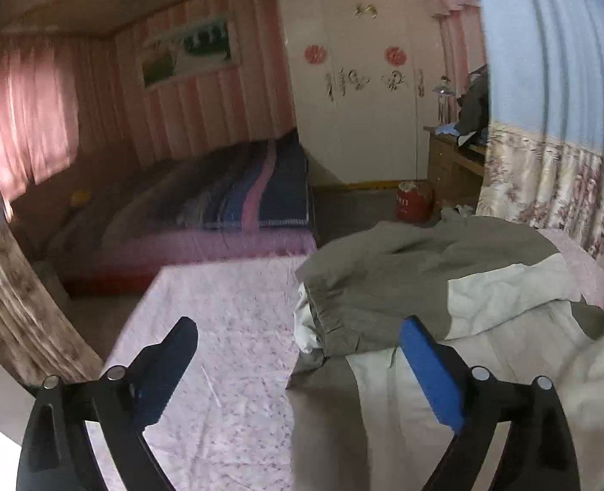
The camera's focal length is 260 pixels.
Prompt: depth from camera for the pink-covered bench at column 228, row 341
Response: It's about 1.1 ft away.

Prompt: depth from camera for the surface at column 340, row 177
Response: It's about 8.5 ft away.

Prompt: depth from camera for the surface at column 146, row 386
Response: It's about 0.2 ft away.

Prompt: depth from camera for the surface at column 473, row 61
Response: It's about 5.3 ft away.

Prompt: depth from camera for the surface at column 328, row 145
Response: It's about 7.9 ft away.

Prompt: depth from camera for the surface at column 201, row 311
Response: It's about 1.3 ft away.

